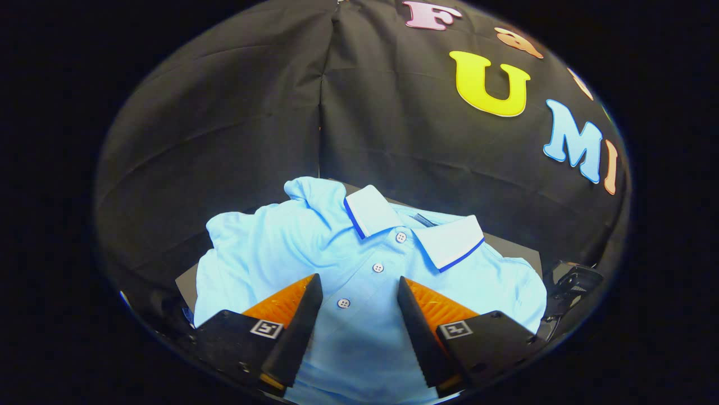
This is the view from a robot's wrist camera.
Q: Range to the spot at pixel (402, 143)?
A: Judging by eye, the spot at pixel (402, 143) is 25.3 inches from the camera.
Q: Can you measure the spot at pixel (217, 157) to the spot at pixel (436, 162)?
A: The direct distance between the spot at pixel (217, 157) and the spot at pixel (436, 162) works out to 30.6 inches.
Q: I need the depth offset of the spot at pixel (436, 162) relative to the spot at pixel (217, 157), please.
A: Seen from the camera, the spot at pixel (436, 162) lies further off than the spot at pixel (217, 157) by about 9.0 inches.
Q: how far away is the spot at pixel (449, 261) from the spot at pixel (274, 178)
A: The Euclidean distance from the spot at pixel (274, 178) to the spot at pixel (449, 261) measures 25.1 inches.
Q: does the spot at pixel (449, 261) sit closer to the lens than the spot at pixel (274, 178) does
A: yes
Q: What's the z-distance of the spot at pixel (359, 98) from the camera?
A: In this image, the depth of the spot at pixel (359, 98) is roughly 22.2 inches.
